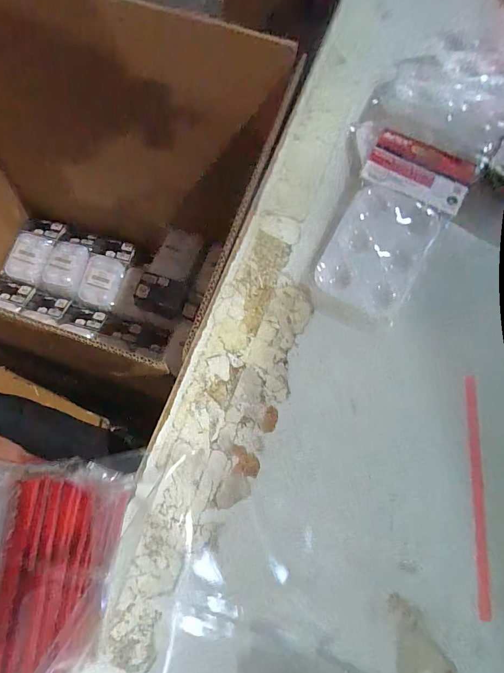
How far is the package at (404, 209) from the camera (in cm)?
35.6
